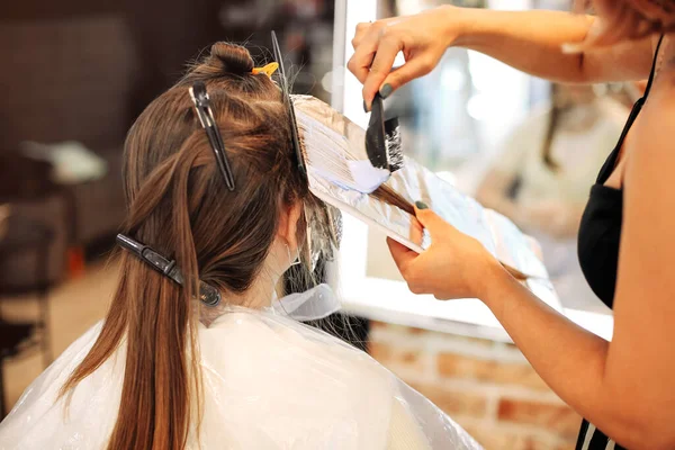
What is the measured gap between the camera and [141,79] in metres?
2.06

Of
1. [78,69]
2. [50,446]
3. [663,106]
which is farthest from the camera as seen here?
[78,69]

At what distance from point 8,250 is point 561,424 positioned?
1965 mm

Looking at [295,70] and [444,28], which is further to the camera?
[295,70]

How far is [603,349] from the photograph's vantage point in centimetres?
65

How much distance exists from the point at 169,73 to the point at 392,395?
4.98 ft

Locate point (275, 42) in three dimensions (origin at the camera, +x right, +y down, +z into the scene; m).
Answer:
(-0.08, -0.24, 0.80)

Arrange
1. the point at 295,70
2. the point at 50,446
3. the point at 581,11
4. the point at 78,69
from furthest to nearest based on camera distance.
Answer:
the point at 78,69 > the point at 295,70 > the point at 50,446 > the point at 581,11

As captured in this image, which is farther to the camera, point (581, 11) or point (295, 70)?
point (295, 70)

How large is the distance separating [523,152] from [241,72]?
1.09 m

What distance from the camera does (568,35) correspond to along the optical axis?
40.8 inches

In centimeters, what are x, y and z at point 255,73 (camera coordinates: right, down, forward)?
(-12, -23, 89)

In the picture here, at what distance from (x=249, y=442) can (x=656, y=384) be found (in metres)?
0.49

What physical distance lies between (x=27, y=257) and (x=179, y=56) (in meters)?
0.97

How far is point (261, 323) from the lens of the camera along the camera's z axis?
872 mm

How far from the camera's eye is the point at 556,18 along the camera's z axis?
1.04 metres

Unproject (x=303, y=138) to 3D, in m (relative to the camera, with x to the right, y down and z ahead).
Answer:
(-0.04, -0.11, 0.76)

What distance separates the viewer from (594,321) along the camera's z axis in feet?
5.30

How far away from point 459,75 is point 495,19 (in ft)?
2.40

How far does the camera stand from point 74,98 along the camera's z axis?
2.11 metres

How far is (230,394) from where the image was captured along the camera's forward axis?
0.81 meters

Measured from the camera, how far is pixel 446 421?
95cm

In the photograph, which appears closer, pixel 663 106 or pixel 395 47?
pixel 663 106
